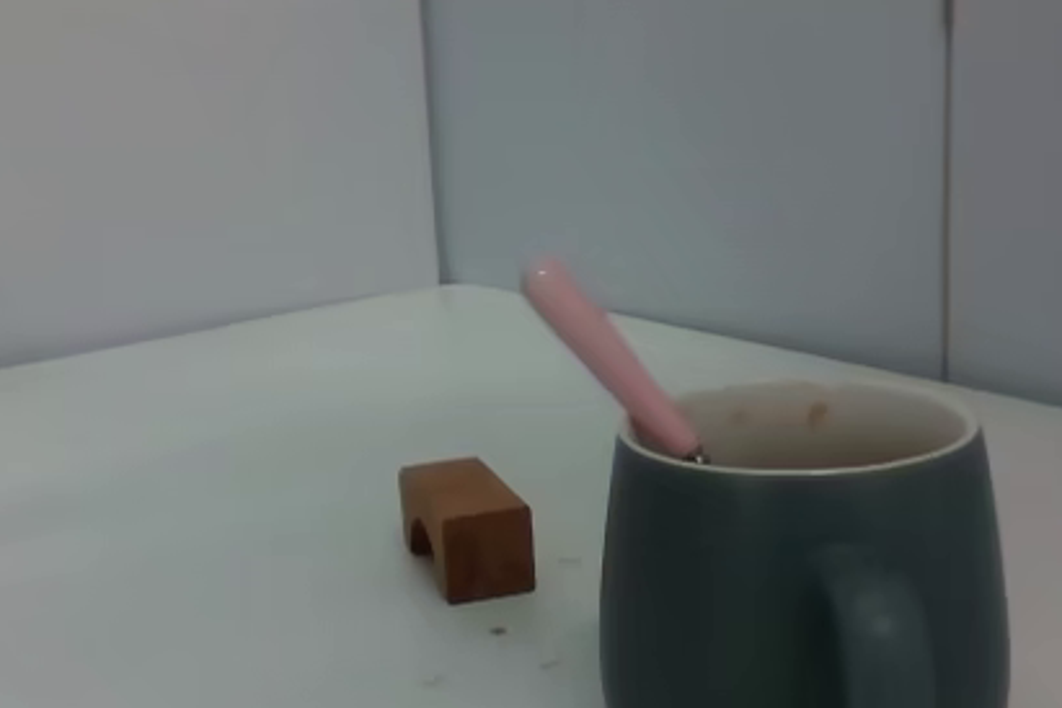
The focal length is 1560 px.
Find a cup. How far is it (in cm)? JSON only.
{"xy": [797, 605], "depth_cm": 31.4}
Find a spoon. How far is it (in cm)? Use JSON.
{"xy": [603, 355], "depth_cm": 36.2}
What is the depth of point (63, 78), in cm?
89.1
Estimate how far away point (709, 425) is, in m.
0.38
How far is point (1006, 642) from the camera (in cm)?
34.2
